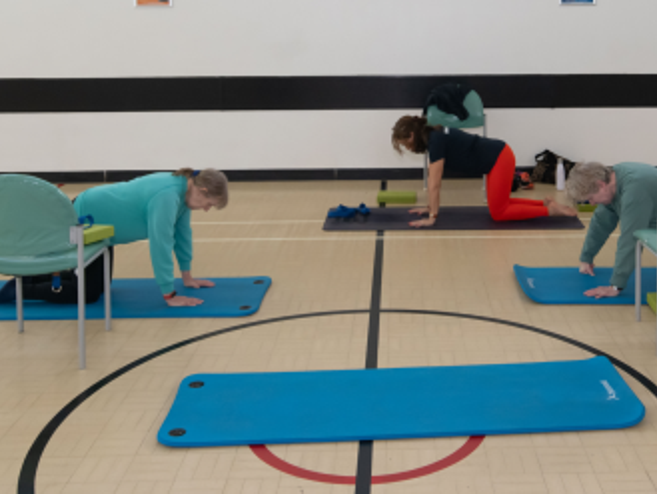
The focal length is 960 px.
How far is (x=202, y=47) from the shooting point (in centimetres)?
919

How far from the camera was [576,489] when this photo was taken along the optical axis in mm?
2648

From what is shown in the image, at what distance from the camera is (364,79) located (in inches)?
361

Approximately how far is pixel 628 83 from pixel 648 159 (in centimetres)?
77

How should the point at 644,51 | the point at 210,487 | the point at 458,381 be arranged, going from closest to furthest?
the point at 210,487
the point at 458,381
the point at 644,51

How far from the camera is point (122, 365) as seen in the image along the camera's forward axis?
12.7 feet

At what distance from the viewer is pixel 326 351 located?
13.0ft

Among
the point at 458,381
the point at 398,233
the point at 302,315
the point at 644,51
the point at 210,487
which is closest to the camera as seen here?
the point at 210,487

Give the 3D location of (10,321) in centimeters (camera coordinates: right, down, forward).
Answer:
(-145, 34, 457)

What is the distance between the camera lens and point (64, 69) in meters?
9.35

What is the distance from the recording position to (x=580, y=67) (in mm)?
8975

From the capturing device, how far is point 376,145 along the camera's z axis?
935cm

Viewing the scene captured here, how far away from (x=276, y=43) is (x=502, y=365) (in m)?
6.15

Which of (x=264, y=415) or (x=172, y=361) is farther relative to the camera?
(x=172, y=361)

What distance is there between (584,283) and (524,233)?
5.31 feet

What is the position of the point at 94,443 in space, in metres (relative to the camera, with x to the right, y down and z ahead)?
(-0.73, 0.62, 3.13)

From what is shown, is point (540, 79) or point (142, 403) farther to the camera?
point (540, 79)

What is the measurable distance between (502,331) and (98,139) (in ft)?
20.5

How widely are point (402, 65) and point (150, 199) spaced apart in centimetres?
506

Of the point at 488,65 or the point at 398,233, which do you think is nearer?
the point at 398,233

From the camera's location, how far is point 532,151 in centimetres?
924

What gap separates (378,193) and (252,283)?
332 cm

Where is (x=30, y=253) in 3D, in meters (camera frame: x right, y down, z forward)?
(-1.14, 0.02, 3.85)
